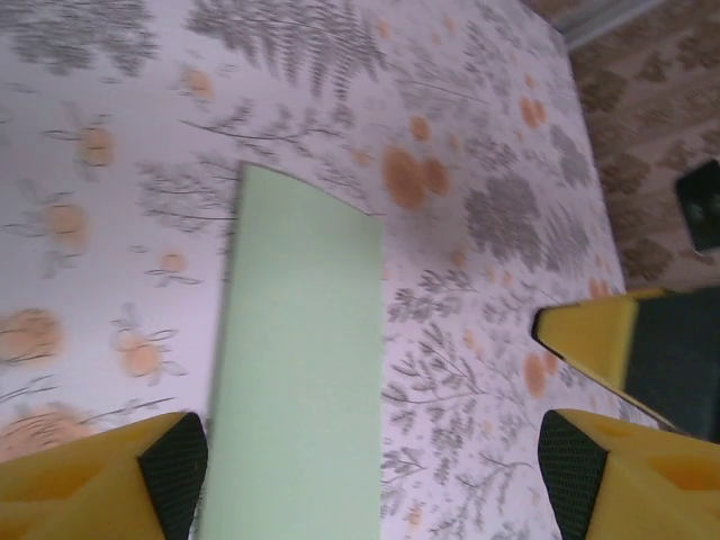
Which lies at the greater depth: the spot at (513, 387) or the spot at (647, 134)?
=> spot at (647, 134)
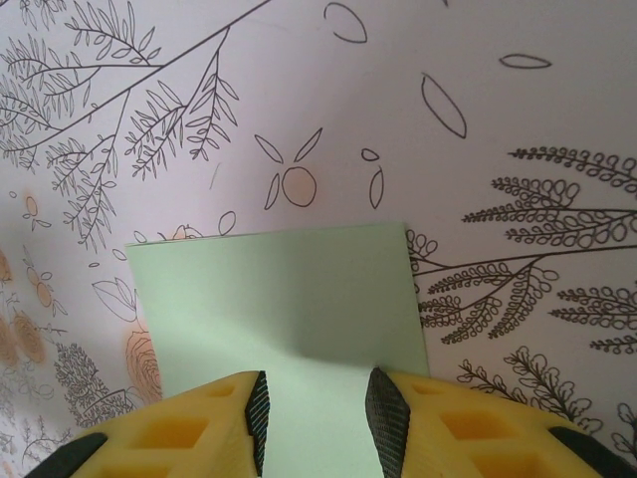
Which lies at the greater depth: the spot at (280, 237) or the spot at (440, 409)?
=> spot at (280, 237)
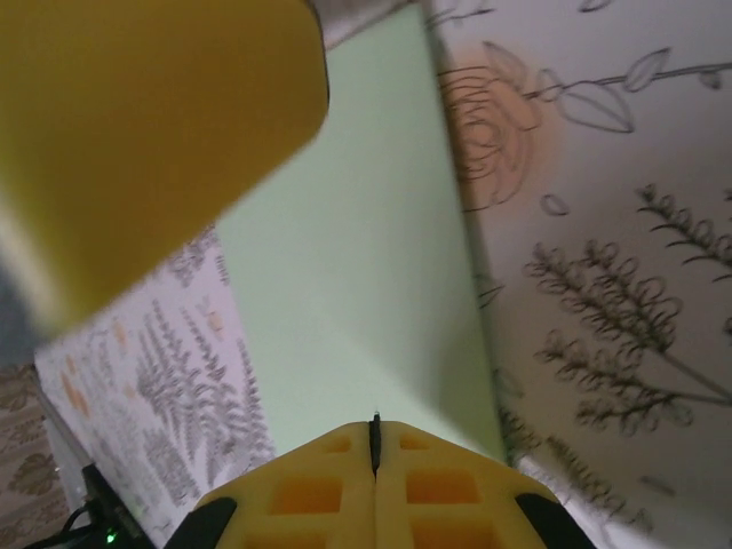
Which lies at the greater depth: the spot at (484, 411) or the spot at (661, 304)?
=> spot at (484, 411)
